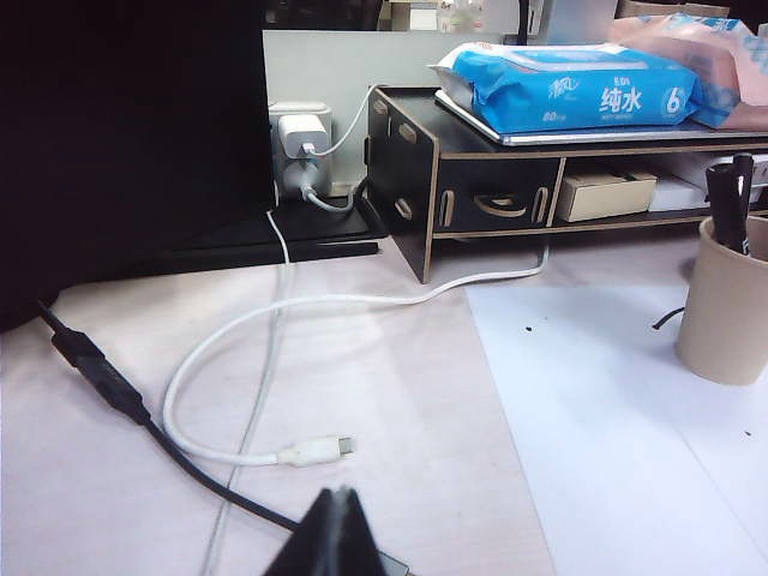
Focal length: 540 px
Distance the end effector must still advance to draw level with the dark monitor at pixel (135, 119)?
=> 27.3 cm
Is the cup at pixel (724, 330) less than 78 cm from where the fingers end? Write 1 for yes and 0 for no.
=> 1
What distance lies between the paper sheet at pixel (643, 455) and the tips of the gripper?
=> 26.2 cm
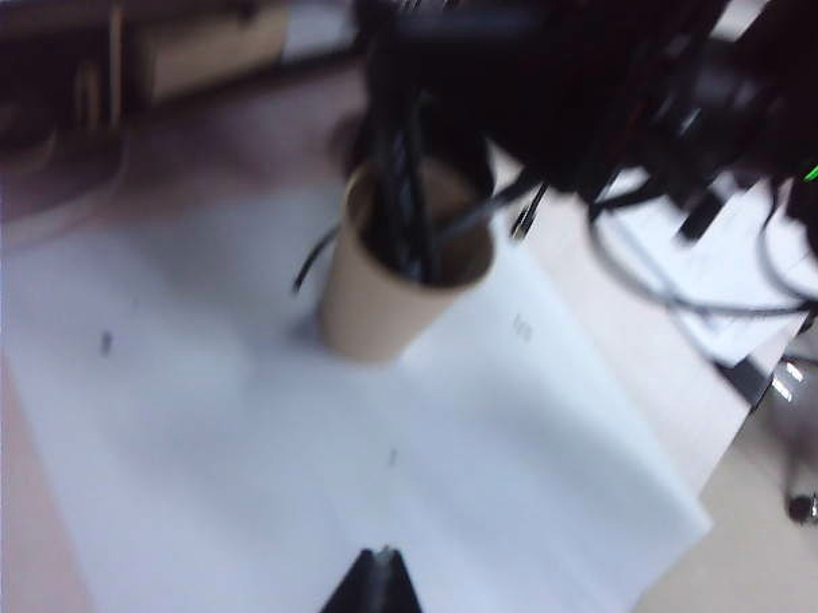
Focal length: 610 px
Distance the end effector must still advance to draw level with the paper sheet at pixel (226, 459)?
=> 15.4 cm
